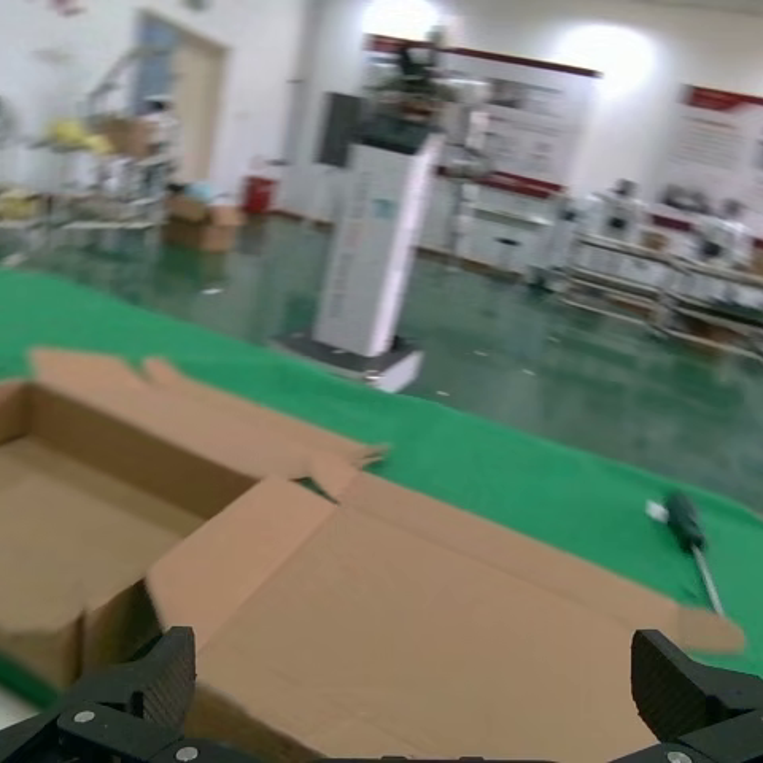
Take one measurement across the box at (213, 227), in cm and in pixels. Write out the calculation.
Actual size ≈ 59.3 cm
Opposite edges: (169, 219), (238, 233)
Apparent size = sqrt((238 - 169)^2 + (233 - 219)^2) = 70 px
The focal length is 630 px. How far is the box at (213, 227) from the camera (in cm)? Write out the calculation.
Depth = focal length * actual size / apparent size = 630 * 59.3 / 70 = 533.7 cm
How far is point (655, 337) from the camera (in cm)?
553.9
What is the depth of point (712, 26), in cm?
541.0
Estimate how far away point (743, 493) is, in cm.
281.4
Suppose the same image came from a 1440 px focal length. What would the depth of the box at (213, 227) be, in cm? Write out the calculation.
Depth = focal length * actual size / apparent size = 1440 * 59.3 / 70 = 1219.9 cm
